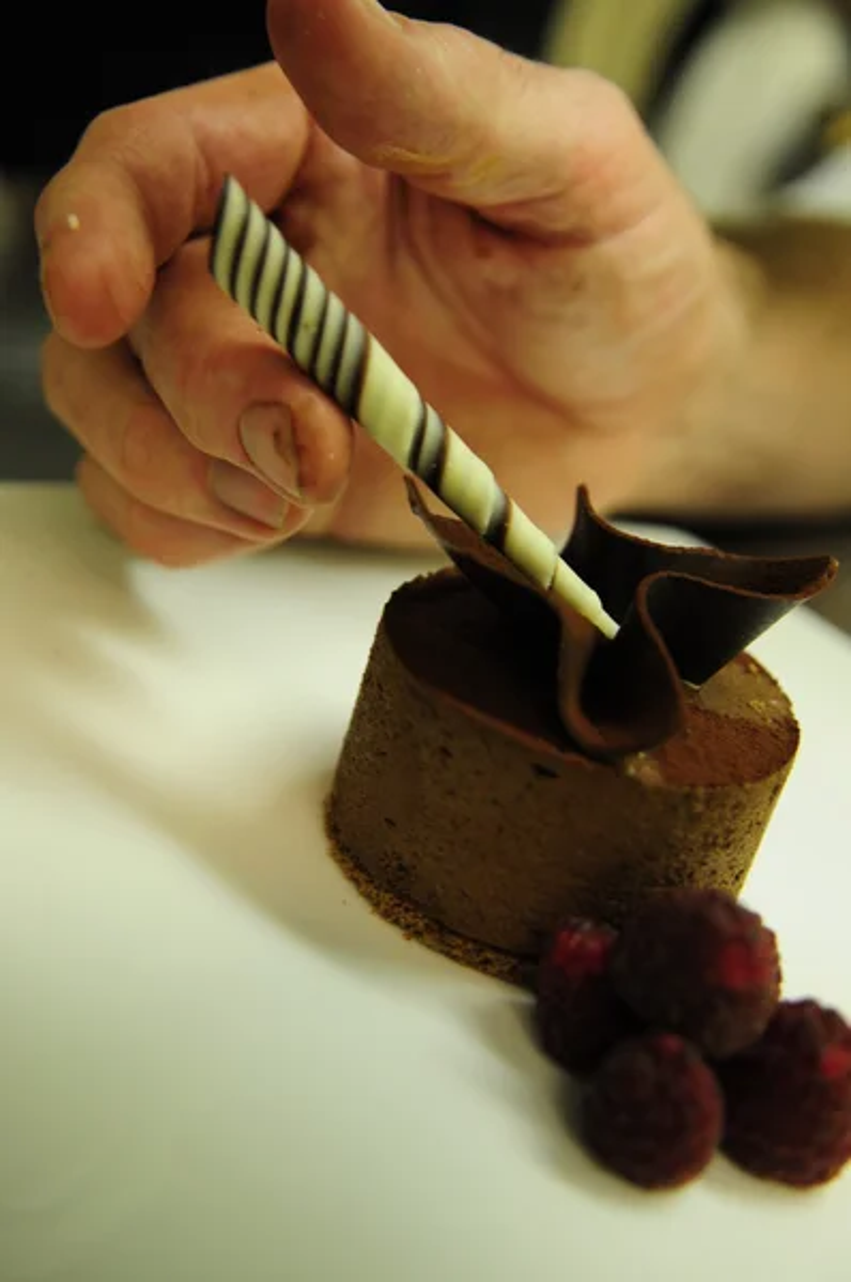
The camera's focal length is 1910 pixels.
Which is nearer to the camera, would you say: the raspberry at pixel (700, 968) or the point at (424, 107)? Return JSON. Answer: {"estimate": "raspberry at pixel (700, 968)"}
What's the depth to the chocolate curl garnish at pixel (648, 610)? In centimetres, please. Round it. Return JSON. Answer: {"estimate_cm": 28}
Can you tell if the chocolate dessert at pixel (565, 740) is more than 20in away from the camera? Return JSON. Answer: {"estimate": false}
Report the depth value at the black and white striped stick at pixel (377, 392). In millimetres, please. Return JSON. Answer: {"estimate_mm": 254}
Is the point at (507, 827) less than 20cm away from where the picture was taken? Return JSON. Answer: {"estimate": false}
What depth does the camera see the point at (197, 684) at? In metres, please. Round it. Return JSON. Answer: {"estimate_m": 0.33}
